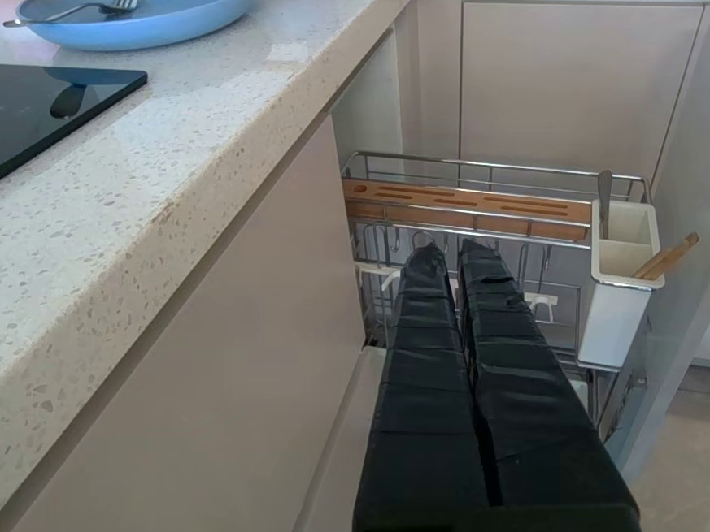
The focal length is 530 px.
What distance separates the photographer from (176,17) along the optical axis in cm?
41.6

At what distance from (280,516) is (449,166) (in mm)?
623

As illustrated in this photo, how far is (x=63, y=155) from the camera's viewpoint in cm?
28.9

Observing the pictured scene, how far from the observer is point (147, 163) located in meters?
0.278

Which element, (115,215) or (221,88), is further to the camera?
(221,88)

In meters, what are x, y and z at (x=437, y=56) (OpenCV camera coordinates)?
(0.123, -0.311, 0.788)

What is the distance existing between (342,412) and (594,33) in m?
0.602

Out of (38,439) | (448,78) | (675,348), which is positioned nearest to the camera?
(38,439)

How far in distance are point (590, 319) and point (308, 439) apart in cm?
35.0

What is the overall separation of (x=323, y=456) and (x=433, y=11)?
0.609 metres

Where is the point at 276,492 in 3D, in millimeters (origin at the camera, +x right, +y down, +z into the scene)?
(-64, 186, 432)

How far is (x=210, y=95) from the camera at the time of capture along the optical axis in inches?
13.33

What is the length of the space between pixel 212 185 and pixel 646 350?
58.7 centimetres

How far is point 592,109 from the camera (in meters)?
0.765

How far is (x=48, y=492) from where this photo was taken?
0.694 feet

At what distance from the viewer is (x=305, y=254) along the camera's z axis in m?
0.456

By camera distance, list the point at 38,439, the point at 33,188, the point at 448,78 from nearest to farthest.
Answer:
the point at 38,439 < the point at 33,188 < the point at 448,78

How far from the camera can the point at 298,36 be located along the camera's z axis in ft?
1.360

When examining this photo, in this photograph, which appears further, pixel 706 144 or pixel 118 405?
pixel 706 144

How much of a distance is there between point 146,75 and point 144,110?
5.2cm

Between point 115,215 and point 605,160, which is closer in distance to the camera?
point 115,215

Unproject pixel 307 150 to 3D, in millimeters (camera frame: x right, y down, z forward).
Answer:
(-38, -94, 442)

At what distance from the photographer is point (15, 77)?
0.378 m
